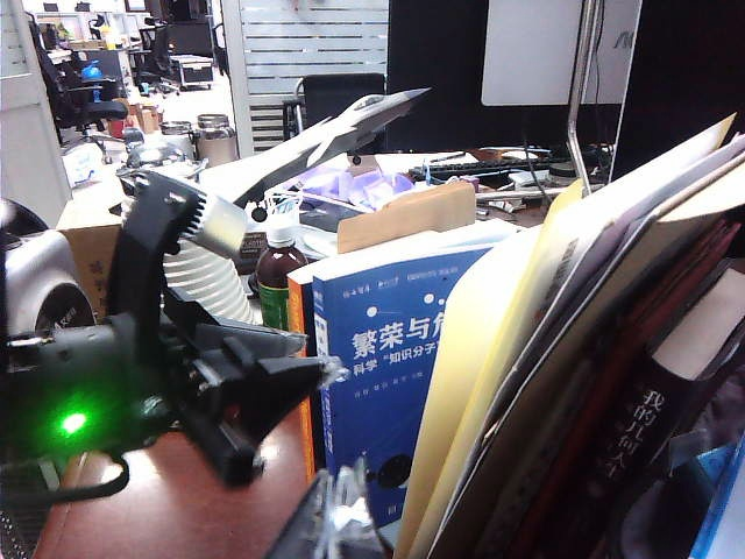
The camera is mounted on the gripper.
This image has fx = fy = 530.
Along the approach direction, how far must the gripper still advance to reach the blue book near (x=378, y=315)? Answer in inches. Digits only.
8.6
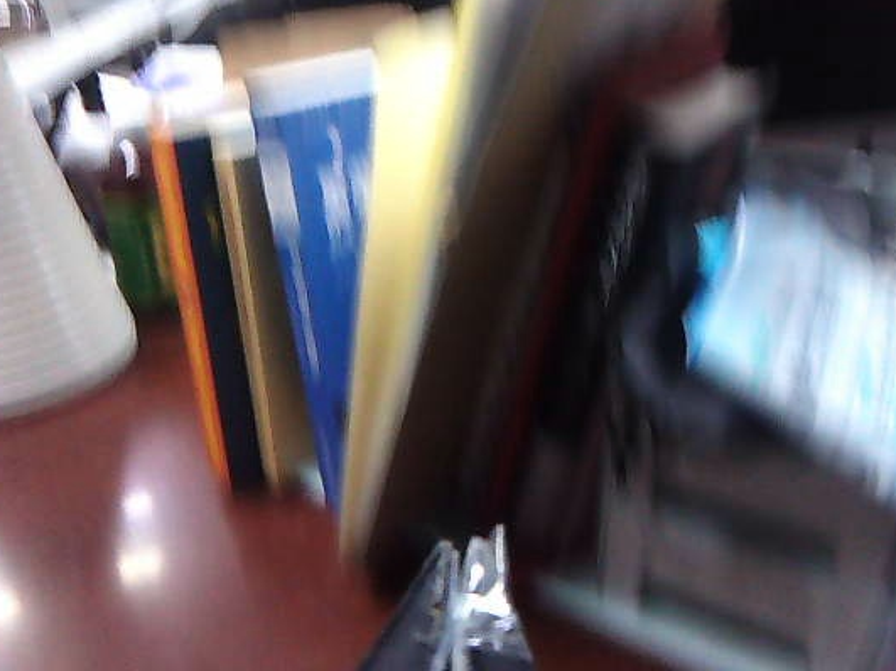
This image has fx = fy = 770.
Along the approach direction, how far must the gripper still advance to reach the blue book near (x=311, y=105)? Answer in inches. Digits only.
11.0
